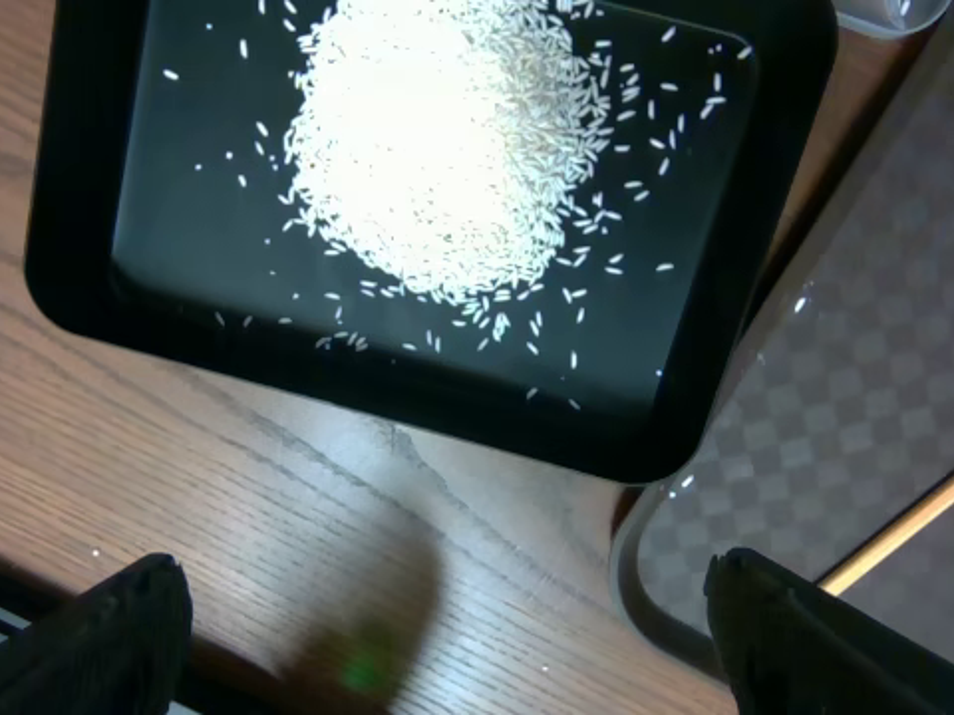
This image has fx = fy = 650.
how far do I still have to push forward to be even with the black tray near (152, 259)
Still 8.1 inches.
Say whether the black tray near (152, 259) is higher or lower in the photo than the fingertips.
The black tray near (152, 259) is higher in the photo.
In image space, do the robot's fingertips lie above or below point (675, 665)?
In the picture, the robot's fingertips are above point (675, 665).
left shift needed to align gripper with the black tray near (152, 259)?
yes
